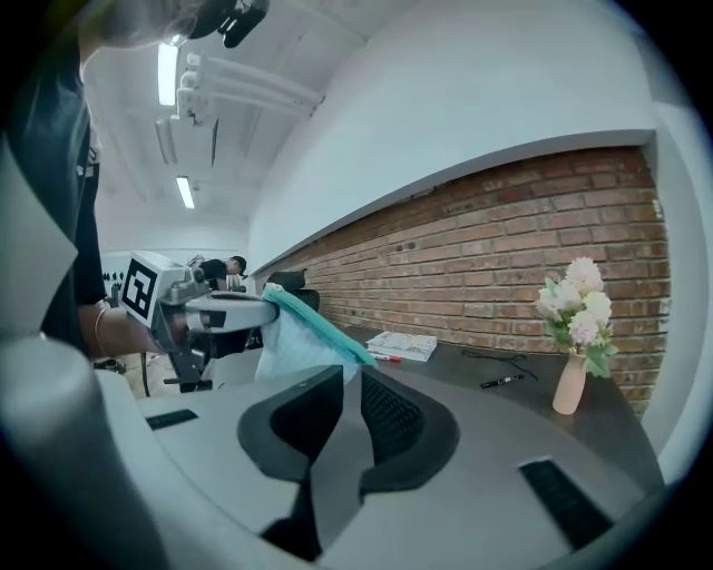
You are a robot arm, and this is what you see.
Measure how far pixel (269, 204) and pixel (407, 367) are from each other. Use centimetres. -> Close to 282.6 cm.
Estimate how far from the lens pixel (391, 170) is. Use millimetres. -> The depth is 663 mm.
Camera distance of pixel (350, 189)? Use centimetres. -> 87.7 cm or so.
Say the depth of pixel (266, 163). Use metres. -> That's 2.316 m.
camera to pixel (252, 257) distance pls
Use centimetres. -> About 347.7 cm from the camera.
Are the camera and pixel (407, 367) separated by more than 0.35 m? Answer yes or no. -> yes
